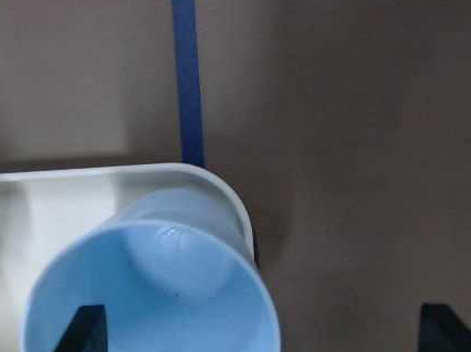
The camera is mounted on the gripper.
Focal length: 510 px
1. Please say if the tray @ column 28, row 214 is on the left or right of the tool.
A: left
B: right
A
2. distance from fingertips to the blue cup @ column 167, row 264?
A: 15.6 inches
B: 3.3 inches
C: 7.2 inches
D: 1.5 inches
B
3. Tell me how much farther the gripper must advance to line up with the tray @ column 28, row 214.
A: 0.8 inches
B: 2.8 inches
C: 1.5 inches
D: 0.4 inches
B
